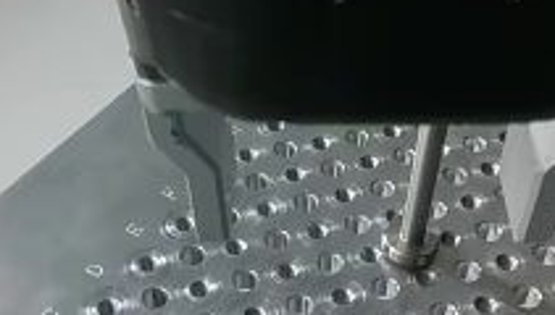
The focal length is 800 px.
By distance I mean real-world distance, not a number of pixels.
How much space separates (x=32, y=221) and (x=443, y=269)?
13.8 centimetres

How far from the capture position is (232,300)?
0.819 feet

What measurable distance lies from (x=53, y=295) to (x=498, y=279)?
5.55 inches

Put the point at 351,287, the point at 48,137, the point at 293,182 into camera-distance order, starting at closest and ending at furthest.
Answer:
the point at 351,287
the point at 293,182
the point at 48,137

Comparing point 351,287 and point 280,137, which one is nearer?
point 351,287

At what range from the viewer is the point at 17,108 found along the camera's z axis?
1.400 m

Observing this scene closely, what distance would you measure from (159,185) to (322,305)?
0.077m

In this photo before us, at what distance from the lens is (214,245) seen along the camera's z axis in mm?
265

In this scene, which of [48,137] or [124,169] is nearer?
[124,169]

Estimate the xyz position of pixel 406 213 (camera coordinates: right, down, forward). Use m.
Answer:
(0.041, 0.018, 0.255)

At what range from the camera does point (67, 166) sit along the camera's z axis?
11.48 inches

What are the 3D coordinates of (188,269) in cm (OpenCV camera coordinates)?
(-2.9, 3.6, 25.8)

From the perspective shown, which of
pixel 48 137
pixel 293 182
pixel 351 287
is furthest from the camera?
pixel 48 137

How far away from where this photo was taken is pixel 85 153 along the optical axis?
0.975 ft

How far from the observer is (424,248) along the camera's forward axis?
261 millimetres

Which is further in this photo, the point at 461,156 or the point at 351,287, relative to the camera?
the point at 461,156

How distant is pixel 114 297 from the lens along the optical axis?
0.819 ft

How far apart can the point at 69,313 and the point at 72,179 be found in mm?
59

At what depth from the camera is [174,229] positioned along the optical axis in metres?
0.271

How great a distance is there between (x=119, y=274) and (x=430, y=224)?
0.106 meters

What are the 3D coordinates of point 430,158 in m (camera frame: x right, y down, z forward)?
(0.045, 0.000, 0.236)

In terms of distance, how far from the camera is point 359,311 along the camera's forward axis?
0.247 m

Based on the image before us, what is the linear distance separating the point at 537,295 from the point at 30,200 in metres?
0.173
